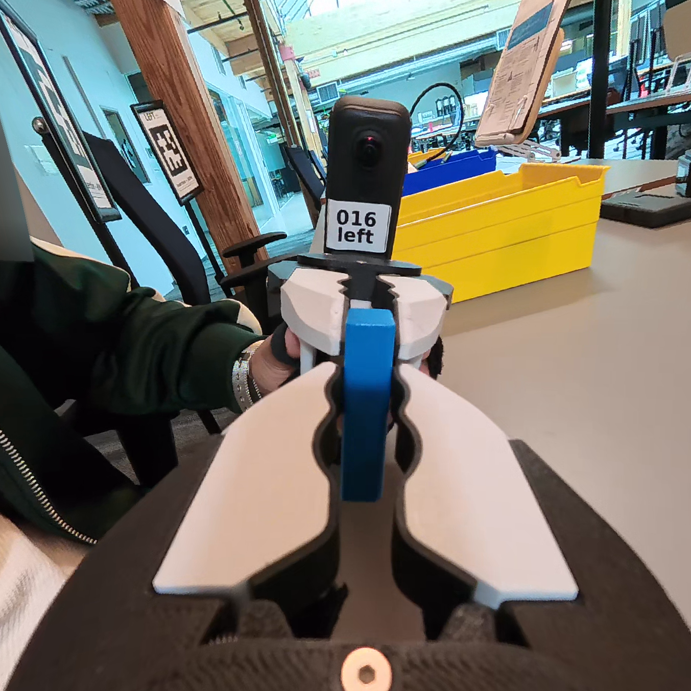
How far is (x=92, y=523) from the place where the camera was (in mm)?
276

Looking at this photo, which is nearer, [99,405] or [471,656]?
[471,656]

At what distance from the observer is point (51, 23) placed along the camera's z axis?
4.448 meters

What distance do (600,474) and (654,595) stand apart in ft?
0.592

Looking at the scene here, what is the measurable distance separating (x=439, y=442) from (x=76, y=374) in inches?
15.76

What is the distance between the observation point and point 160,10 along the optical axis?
1.590 m

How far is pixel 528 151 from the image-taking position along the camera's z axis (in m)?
1.252

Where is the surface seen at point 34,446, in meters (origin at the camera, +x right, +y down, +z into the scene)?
(-0.200, 0.068, 0.272)

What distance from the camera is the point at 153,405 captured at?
0.391 meters

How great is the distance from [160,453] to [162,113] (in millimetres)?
1528

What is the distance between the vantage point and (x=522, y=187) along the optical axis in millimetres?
617

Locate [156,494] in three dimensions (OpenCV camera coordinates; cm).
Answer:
(-3.6, 3.0, 7.9)

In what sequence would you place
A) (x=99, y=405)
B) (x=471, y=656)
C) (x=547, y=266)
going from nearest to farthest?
(x=471, y=656)
(x=99, y=405)
(x=547, y=266)

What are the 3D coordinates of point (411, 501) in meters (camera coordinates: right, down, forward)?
(0.013, 0.031, 0.076)

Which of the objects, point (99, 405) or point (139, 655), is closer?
point (139, 655)

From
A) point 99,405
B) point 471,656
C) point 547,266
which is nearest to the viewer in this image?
point 471,656

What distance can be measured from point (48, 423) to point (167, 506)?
27.7cm

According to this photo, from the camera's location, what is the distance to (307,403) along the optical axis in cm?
10.7

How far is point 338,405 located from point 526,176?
0.598m

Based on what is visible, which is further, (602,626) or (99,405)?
(99,405)

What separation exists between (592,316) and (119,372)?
0.438 m

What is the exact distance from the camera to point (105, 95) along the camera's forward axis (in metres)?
5.057

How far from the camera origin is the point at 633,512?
0.604 feet
